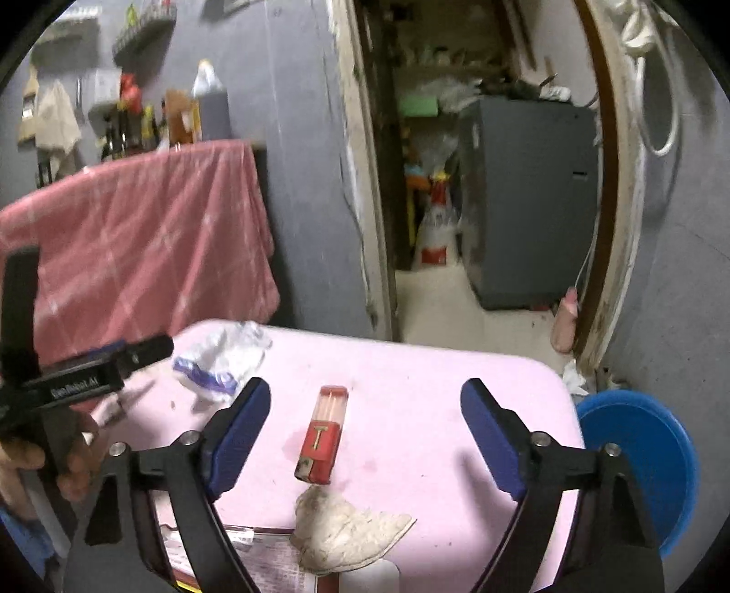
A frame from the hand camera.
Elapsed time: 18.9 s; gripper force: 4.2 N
Q: How far back from the lens is the spot at pixel (x=448, y=387)?
A: Approximately 21.0 centimetres.
Q: depth check: the spot at pixel (x=448, y=180) beyond the red matchbox-like box @ (x=321, y=434)? Write 1 for yes and 0 for no.
A: 1
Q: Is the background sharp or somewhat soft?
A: Somewhat soft
Q: From this vantage point, how far off is the crumpled off-white tissue @ (x=342, y=531)?
A: Approximately 11.5 centimetres.
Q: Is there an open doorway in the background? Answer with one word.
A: Yes
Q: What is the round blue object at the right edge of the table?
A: A blue plastic tub
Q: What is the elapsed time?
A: 18.9 s
